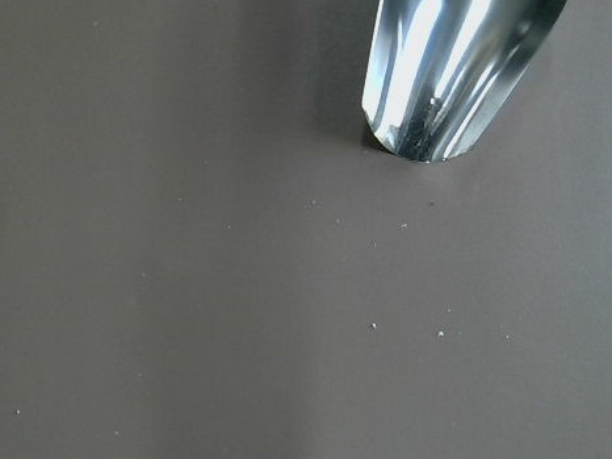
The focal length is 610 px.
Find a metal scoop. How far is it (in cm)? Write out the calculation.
Position in the image: (460, 32)
Edge pixels: (373, 42), (524, 69)
Apparent size = sqrt((524 - 373)**2 + (69 - 42)**2) = 153 px
Real size ~ 8.6 cm
Depth = focal length * real size / apparent size = 610 * 8.6 / 153 = 34.3 cm
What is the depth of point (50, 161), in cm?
39.0
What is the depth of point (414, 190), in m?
0.367
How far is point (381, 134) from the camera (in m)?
0.357
